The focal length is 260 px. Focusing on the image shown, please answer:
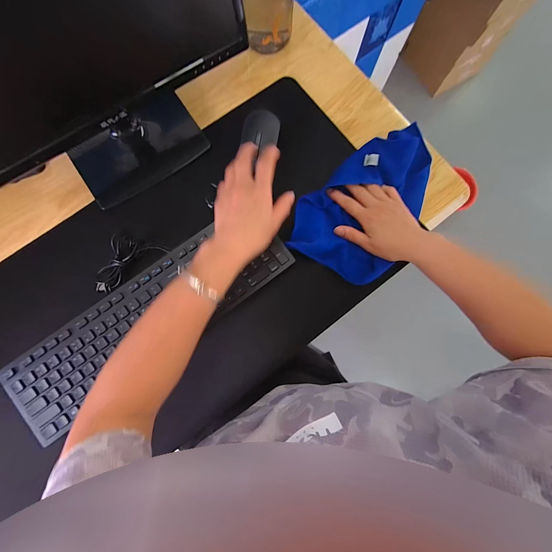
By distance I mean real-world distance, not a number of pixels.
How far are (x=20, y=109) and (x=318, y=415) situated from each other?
0.719 m

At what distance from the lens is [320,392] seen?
320 millimetres

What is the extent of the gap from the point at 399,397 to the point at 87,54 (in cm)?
85.5

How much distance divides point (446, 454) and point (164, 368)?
0.290m

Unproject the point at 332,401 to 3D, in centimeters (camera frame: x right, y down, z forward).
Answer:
(6.5, 14.6, 30.0)

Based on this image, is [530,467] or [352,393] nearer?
[530,467]

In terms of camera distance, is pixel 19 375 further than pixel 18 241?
No

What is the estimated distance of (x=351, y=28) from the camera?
2.672ft

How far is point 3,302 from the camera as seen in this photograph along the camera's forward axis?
44.5 cm

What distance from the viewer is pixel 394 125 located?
0.459 m

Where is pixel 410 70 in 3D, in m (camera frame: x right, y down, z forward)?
(0.682, -1.039, 1.302)

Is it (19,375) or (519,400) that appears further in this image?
(19,375)

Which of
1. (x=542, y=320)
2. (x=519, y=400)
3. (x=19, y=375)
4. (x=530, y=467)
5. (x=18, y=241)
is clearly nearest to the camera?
(x=530, y=467)

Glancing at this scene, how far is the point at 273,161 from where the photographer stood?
1.093 feet

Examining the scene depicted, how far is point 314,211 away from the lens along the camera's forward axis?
413 millimetres

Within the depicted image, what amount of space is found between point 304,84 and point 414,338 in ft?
2.413

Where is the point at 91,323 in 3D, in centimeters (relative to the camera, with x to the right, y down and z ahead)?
(-27.1, 7.0, 37.8)

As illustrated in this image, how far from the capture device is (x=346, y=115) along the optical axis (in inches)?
18.15

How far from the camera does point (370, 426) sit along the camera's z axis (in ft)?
0.839

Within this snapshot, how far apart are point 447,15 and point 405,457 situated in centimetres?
161.3

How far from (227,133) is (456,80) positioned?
1438 mm

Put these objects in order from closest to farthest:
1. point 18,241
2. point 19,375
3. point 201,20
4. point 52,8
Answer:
point 19,375, point 18,241, point 52,8, point 201,20

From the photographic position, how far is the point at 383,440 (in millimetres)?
242
